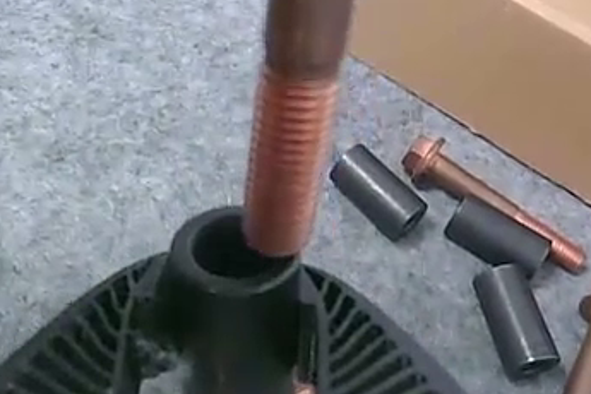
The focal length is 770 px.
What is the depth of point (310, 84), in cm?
9.6
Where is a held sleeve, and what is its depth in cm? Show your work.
Position in the image: (232, 329)
Edges: (155, 325), (299, 328)
Span in the image = sqrt((299 - 155)**2 + (328 - 325)**2) = 144 px
Actual span ~ 2.2 cm
Distance = focal length * actual span / span in the image = 770 * 2.2 / 144 = 11.8 cm
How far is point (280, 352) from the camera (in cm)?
12.0
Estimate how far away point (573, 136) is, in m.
0.284
